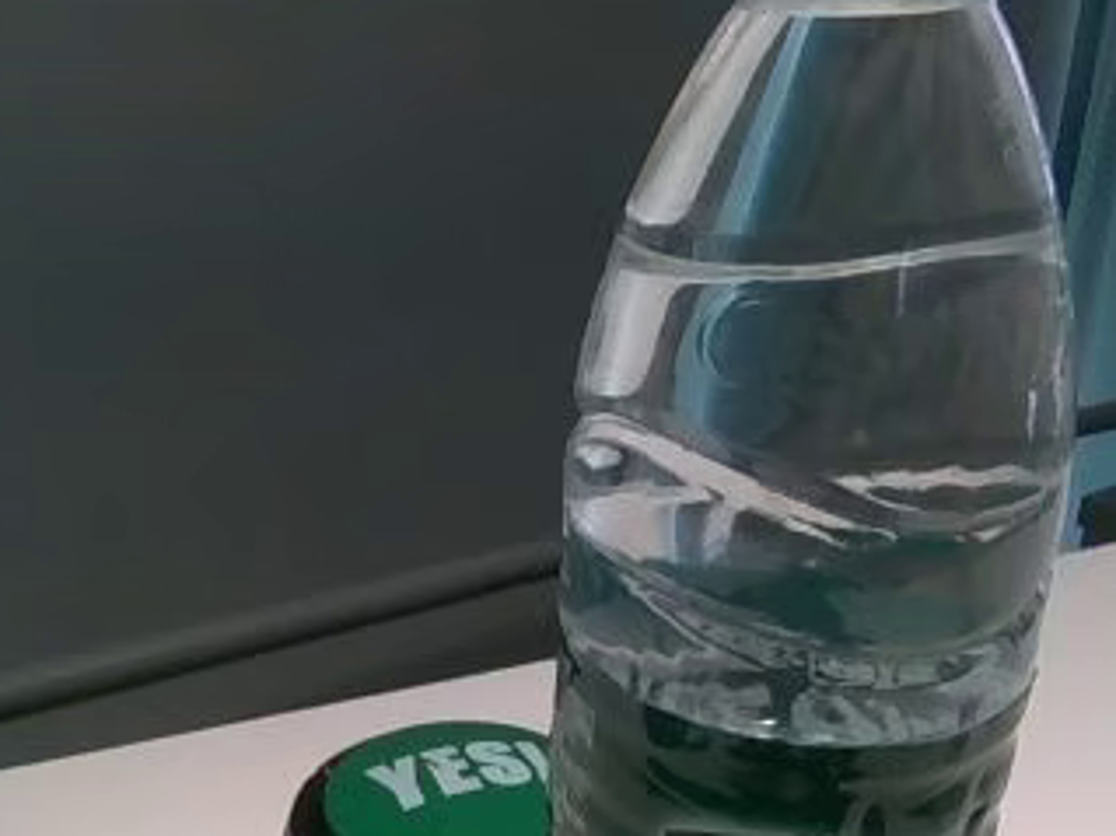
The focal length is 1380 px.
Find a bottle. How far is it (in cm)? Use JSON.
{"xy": [816, 456], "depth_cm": 14.8}
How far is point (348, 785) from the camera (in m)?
0.297
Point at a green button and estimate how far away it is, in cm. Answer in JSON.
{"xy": [435, 809], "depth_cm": 28.9}
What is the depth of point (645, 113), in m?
0.888
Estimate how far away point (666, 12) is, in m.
0.867
